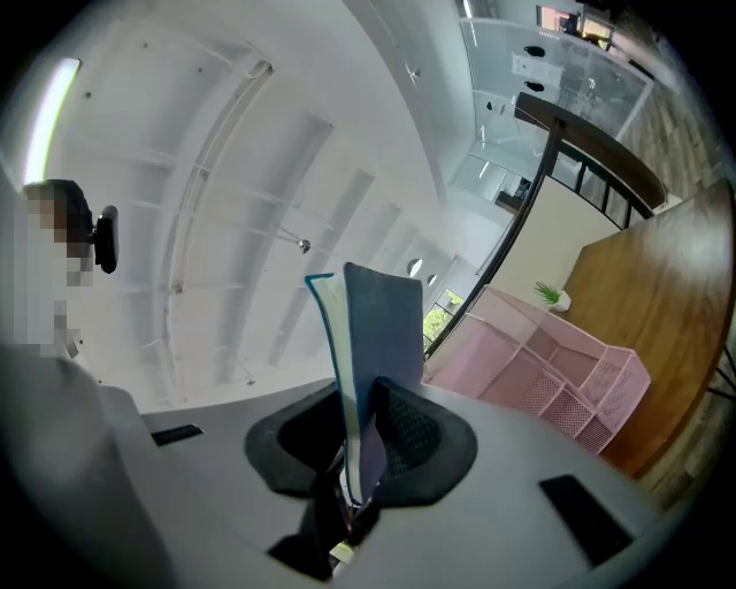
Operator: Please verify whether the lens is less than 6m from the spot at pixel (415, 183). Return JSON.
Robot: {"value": true}
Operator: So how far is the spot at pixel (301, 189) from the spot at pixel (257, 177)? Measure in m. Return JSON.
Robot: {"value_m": 0.64}
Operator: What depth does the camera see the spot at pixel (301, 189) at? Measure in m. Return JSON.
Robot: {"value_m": 2.21}
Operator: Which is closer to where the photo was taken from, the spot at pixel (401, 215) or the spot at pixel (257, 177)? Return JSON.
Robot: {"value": "spot at pixel (257, 177)"}
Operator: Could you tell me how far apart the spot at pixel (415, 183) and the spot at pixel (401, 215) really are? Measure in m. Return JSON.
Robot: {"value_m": 2.10}
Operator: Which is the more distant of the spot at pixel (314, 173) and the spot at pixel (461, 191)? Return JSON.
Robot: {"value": "spot at pixel (461, 191)"}
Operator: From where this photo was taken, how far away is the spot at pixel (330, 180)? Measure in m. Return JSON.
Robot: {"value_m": 2.64}
